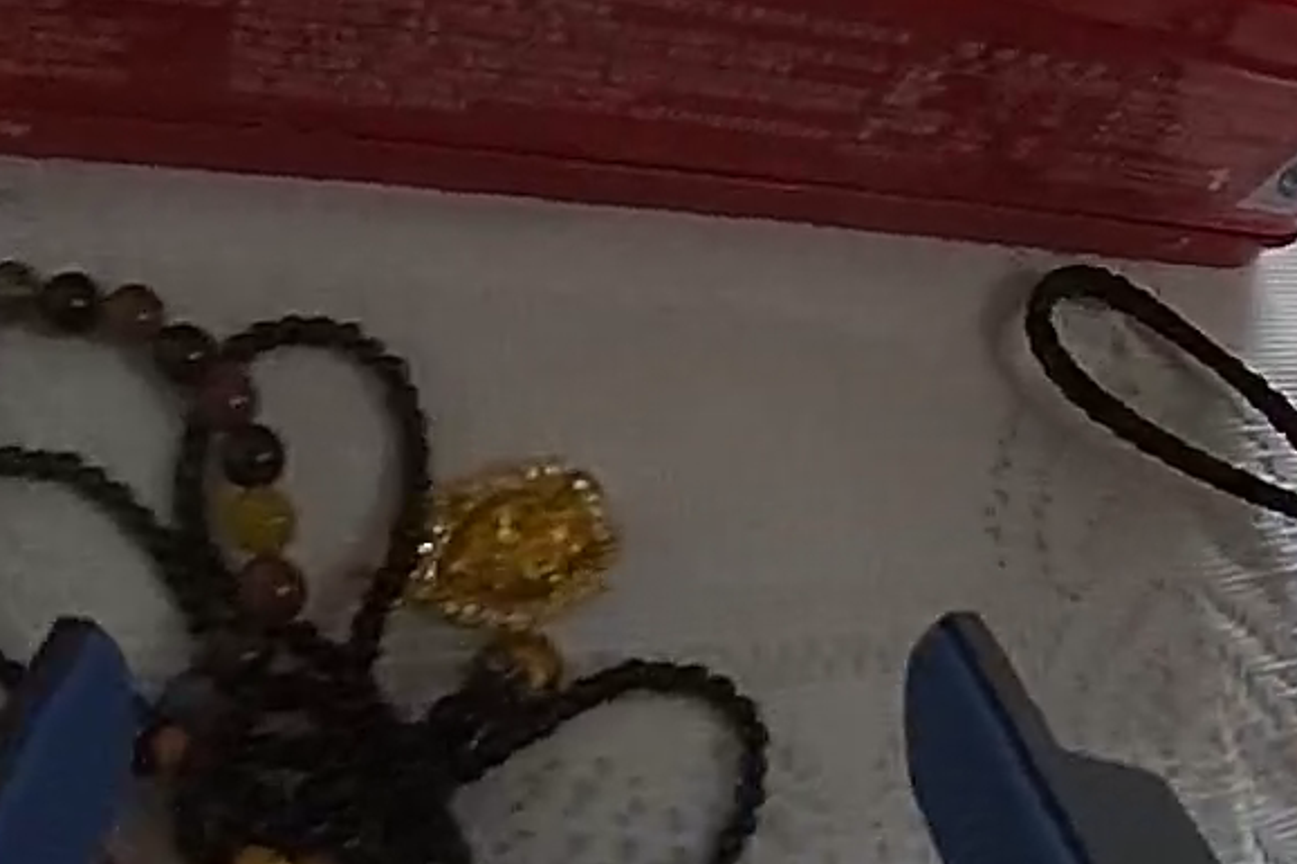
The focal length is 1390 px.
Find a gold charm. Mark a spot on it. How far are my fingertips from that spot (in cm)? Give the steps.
Where the fingertips would meet: at (517, 667), depth ≈ 13.1 cm
Gold charm: at (519, 546), depth ≈ 16.7 cm
Ahead = object depth - fingertip depth = 16.7 - 13.1 = 3.6 cm
Right of the fingertips ≈ 0.0 cm
Down from the fingertips ≈ -0.6 cm
Distance = sqrt(ahead^2 + right^2 + down^2) = sqrt(3.6^2 + 0.0^2 + (-0.6)^2) = 3.6 cm
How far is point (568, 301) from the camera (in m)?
0.19
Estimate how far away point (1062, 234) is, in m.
0.21
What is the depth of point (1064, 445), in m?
0.20
